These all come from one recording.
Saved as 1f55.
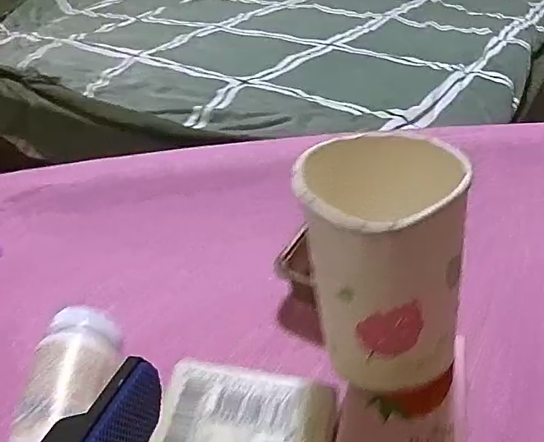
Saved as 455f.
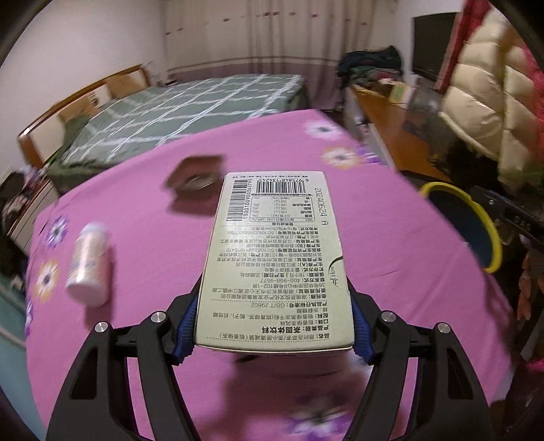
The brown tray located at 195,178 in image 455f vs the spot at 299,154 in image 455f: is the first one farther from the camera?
Nope
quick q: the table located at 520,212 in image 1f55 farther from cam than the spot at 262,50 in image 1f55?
Nope
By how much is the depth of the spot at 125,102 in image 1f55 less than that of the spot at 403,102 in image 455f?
21.5 cm
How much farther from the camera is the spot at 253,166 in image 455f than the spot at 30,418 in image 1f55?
9.8 cm
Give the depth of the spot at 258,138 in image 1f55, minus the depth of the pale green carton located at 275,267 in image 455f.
70.1 cm
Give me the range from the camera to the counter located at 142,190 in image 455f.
25.4 cm
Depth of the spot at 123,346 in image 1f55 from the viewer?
26.1 cm
